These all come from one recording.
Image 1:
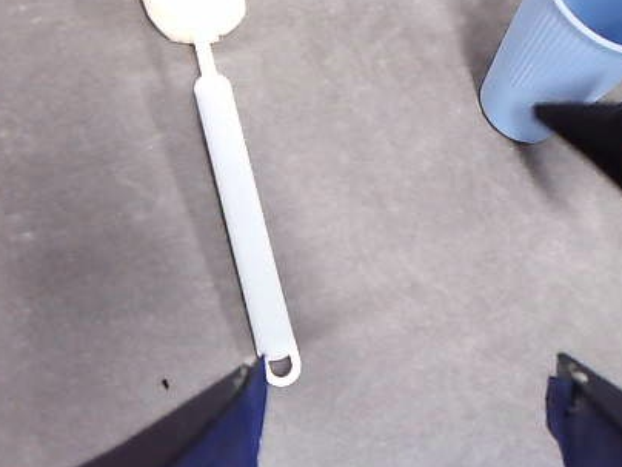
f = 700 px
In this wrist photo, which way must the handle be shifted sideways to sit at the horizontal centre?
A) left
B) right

B) right

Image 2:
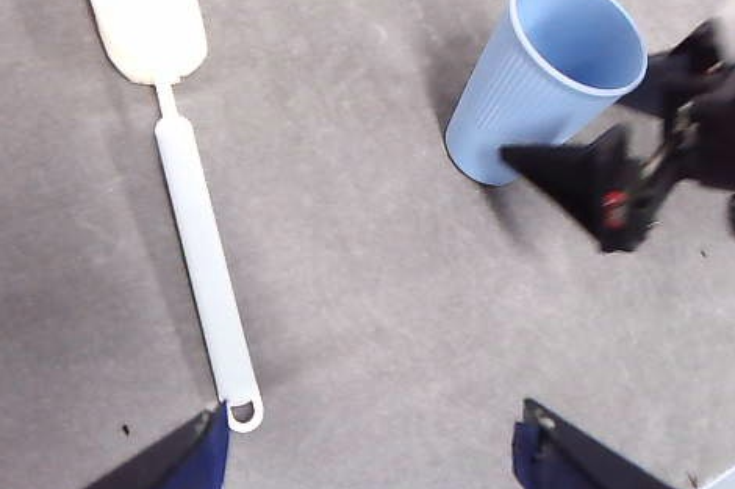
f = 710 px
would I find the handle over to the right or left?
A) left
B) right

A) left

